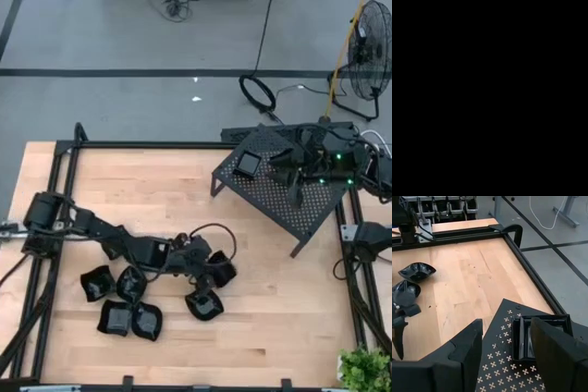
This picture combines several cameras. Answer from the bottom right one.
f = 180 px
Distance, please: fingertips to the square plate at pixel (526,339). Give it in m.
0.123 m

